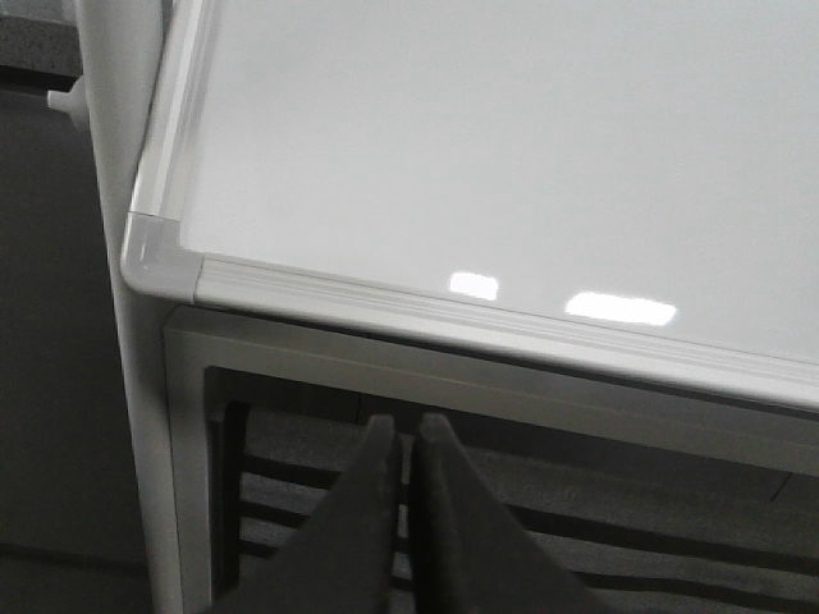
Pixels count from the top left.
With the gripper as reference, the white post located at [109, 154] sits to the left.
To point straight at the white post located at [109, 154], the robot's hand shifts in its camera picture up.
